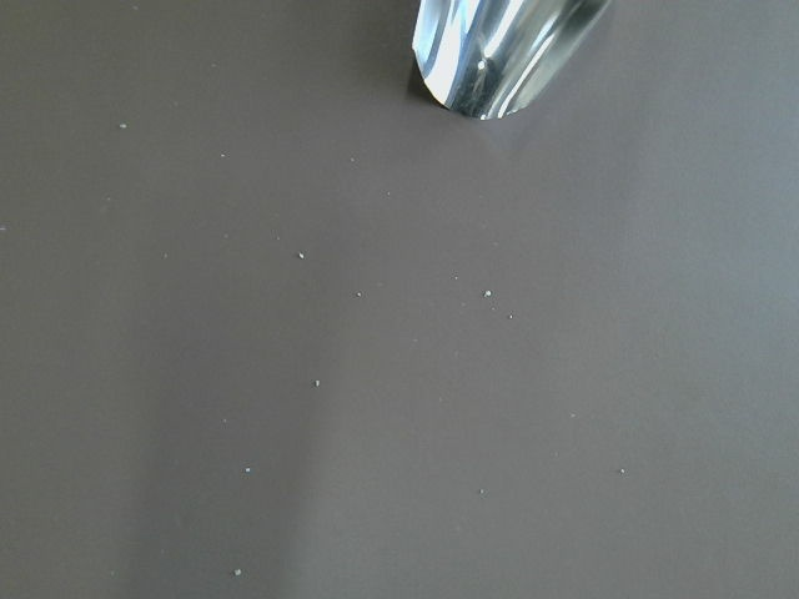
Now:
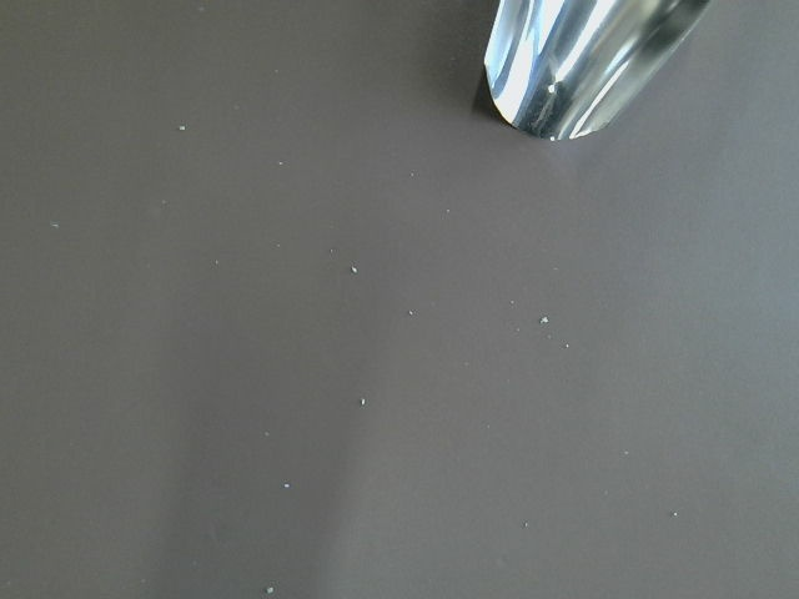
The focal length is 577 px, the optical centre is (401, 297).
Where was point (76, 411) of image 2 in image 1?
[36, 410]
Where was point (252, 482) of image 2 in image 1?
[214, 468]
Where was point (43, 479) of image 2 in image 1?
[7, 480]
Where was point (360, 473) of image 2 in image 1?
[319, 453]
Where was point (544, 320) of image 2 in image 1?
[488, 293]
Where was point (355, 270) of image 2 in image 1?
[302, 255]
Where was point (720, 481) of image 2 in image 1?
[665, 437]
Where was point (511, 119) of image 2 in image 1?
[443, 100]
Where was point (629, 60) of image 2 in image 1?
[554, 34]
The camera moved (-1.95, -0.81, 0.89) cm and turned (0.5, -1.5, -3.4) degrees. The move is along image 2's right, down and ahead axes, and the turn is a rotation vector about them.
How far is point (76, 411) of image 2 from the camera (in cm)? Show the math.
In image 1: (36, 410)
Lens distortion: small
Corrected for the turn = (36, 410) rotated by (-0.5, 1.5, 3.4) degrees = (50, 392)
Parallax in x = 50 - 76 = -26 px
Pixels from centre = 50 - 401 = -351 px
Depth = (focal length * move right - pixels from centre * move ahead) / parallax = (577 * (-1.95) - (-351) * 0.89) / (-26) = (-1125.15 - (-312.39)) / (-26) = -812.76 / (-26) = 31.3 cm
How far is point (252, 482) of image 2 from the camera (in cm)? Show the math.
In image 1: (214, 468)
Lens distortion: small
Corrected for the turn = (214, 468) rotated by (-0.5, 1.5, 3.4) degrees = (220, 461)
Parallax in x = 220 - 252 = -32 px
Pixels from centre = 220 - 401 = -181 px
Depth = (focal length * move right - pixels from centre * move ahead) / parallax = (577 * (-1.95) - (-181) * 0.89) / (-32) = (-1125.15 - (-161.09)) / (-32) = -964.06 / (-32) = 30.1 cm
